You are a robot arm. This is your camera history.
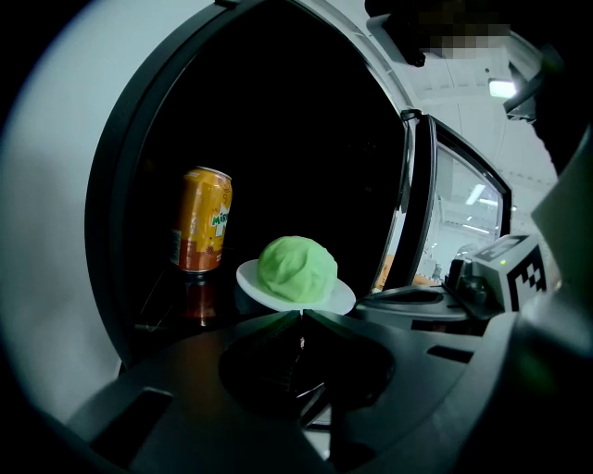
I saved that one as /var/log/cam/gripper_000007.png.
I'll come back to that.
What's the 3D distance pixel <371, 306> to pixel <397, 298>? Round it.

3 centimeters

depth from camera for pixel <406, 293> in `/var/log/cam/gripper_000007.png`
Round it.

10 centimeters

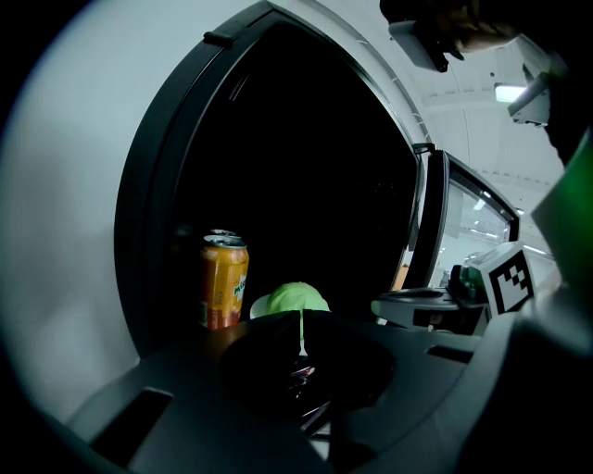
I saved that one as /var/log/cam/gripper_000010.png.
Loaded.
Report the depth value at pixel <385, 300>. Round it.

14 centimeters

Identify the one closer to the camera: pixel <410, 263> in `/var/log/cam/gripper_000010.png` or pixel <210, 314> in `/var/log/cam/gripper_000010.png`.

pixel <210, 314> in `/var/log/cam/gripper_000010.png`

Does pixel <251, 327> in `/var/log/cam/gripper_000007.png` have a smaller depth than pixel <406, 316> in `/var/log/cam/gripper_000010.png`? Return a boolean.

true

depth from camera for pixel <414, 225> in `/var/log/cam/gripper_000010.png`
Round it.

22 centimeters

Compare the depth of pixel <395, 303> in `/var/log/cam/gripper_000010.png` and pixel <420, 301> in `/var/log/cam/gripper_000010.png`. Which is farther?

pixel <395, 303> in `/var/log/cam/gripper_000010.png`

